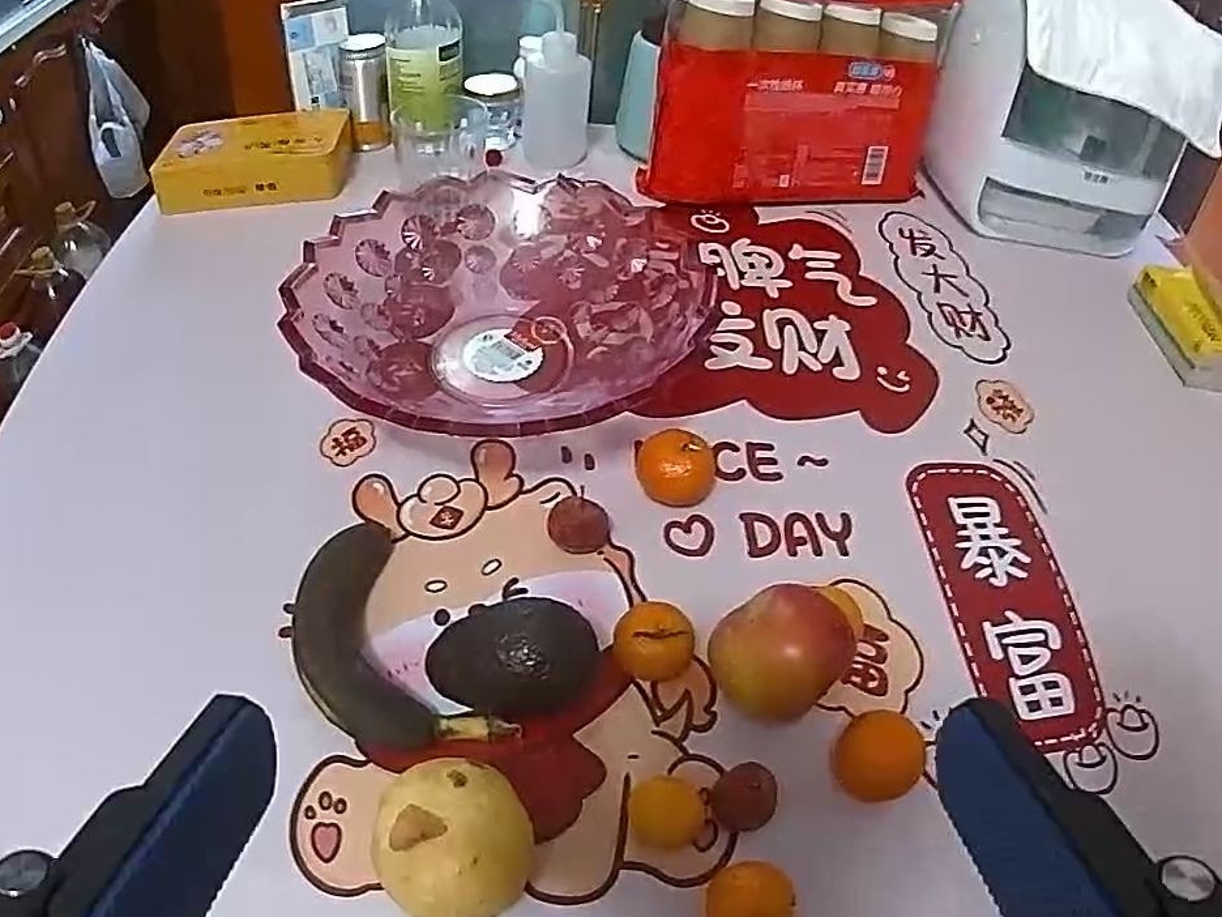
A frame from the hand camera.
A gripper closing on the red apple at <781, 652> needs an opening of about 6.7 cm.
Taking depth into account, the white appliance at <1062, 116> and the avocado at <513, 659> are 68.5 cm apart.
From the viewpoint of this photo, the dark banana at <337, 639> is 36.8 cm away.
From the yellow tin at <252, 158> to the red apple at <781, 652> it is 60.5 cm.
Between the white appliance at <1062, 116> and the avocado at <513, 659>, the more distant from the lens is the white appliance.
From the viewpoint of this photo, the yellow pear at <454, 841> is 28.3 cm away.
